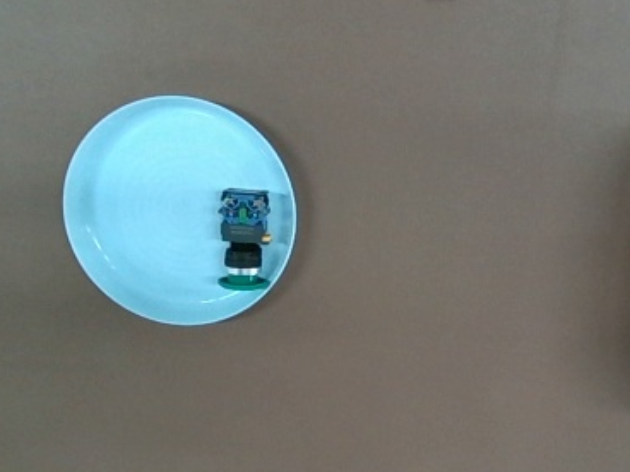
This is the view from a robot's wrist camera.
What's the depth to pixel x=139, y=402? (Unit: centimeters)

59.9 centimeters

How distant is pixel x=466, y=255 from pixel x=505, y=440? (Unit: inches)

6.9 inches

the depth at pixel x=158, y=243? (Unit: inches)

22.2 inches

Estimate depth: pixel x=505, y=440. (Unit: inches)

22.5 inches

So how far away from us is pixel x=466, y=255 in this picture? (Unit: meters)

0.541 meters

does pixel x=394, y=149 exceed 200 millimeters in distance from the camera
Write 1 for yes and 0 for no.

1

